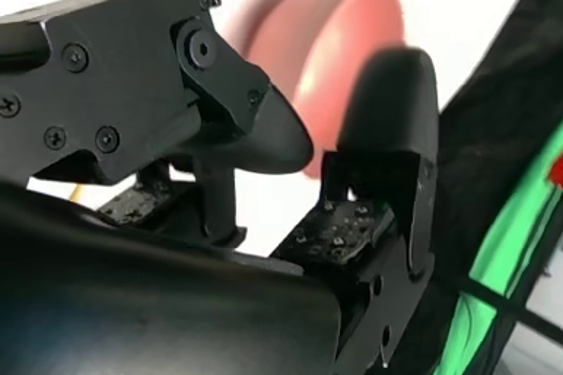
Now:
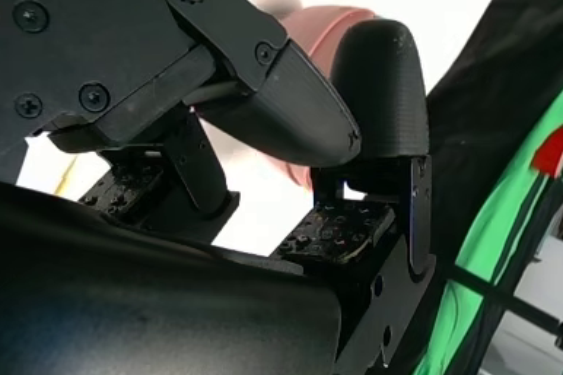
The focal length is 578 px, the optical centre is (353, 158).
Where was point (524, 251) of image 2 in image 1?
[536, 265]
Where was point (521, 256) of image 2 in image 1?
[533, 269]
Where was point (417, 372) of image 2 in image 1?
out of view
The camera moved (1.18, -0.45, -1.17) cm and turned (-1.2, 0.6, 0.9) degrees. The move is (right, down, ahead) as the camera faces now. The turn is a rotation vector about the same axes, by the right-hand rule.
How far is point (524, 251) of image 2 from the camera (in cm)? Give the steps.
Same point in image 1: (536, 265)
Lens distortion: small
With the camera's turn undone = (536, 265) rotated by (1.2, -0.6, -0.9) degrees = (530, 249)
Shift in x = 530 - 524 = 6 px, too small to triangulate
Estimated depth: about 129.9 cm
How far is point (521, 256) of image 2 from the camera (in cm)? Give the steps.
Same point in image 1: (533, 269)
Lens distortion: small
With the camera's turn undone = (533, 269) rotated by (1.2, -0.6, -0.9) degrees = (527, 253)
Shift in x = 527 - 521 = 6 px, too small to triangulate
Estimated depth: about 129.1 cm
